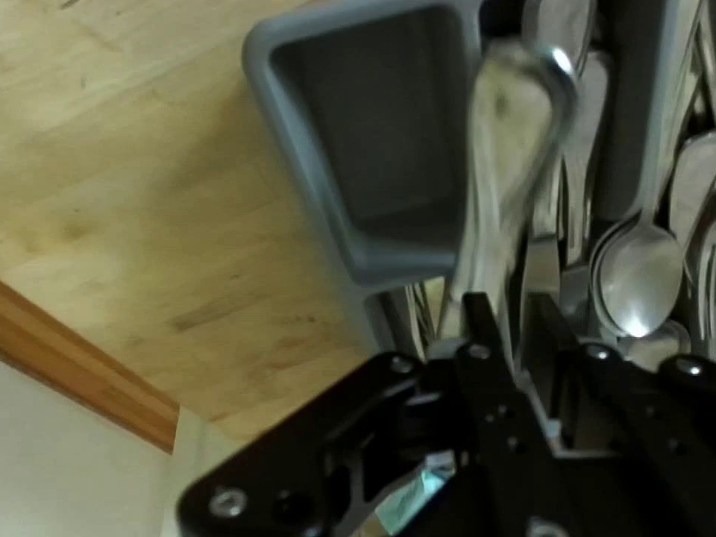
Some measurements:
> am i right that the point at (x=618, y=397) is further from camera than the point at (x=208, y=290)
Nope.
> Can you tell if the point at (x=130, y=265) is closer to the camera than the point at (x=71, y=149)?
Nope.
> Could you tell me how far apart the point at (x=618, y=397) and the point at (x=186, y=278) really are?
229mm.
> What's the range from the camera to the point at (x=524, y=61)?
164mm.
